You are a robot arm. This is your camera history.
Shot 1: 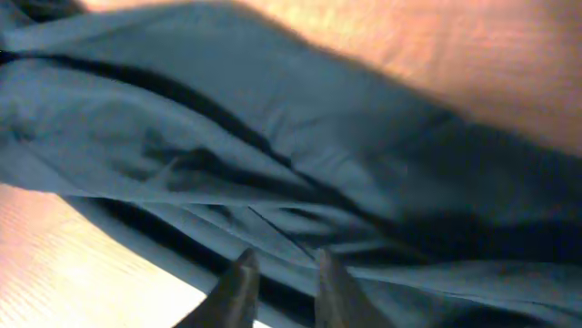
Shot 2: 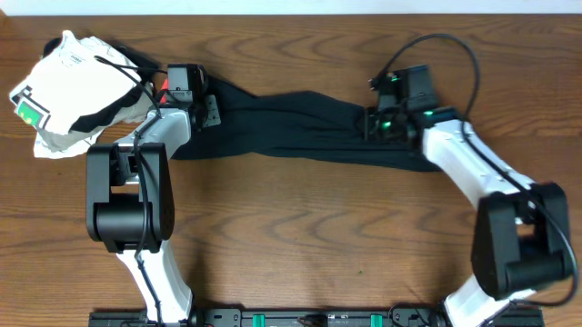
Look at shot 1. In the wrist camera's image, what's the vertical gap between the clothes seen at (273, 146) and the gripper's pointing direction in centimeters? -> Up 0.5 centimetres.
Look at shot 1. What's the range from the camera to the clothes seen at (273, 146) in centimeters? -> 18.1 centimetres.
